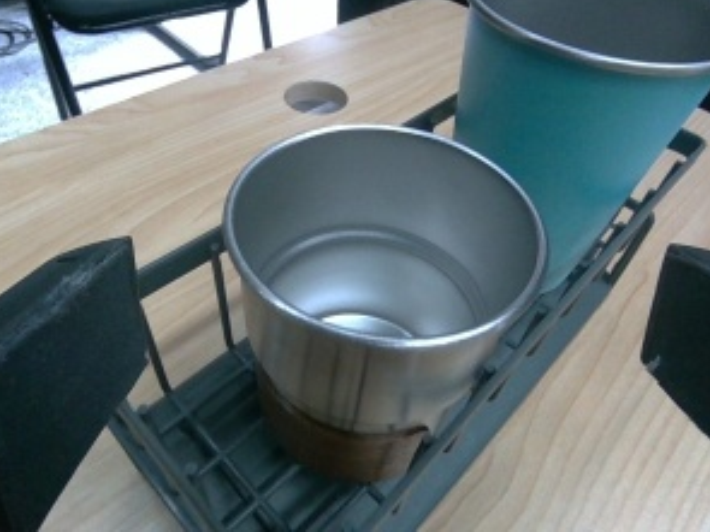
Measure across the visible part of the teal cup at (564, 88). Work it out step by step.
Actual span ≈ 7.4 cm
Endpoints: (470, 12), (654, 160)
Apparent span = √((654 - 470)² + (160 - 12)²) = 236 px
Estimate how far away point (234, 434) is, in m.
0.186
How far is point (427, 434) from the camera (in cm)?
14.7
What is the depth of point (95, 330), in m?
0.076
